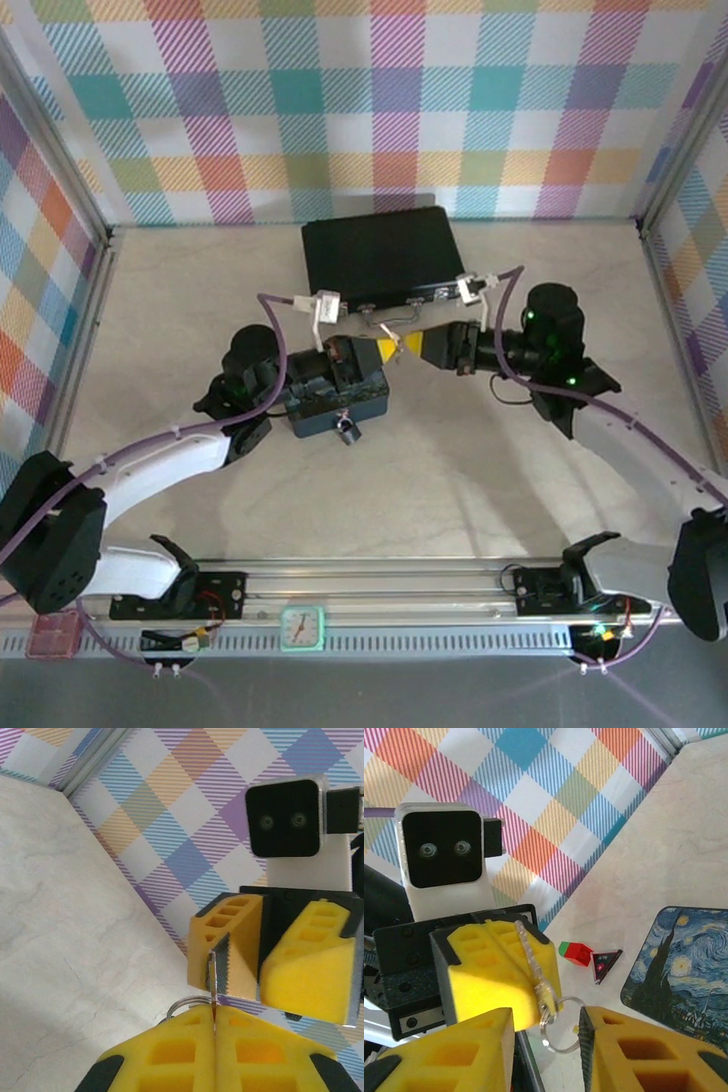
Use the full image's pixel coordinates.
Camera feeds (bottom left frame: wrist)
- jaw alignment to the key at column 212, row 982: 0.1 centimeters to the left and 0.4 centimeters up
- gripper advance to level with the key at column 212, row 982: 1.5 centimeters
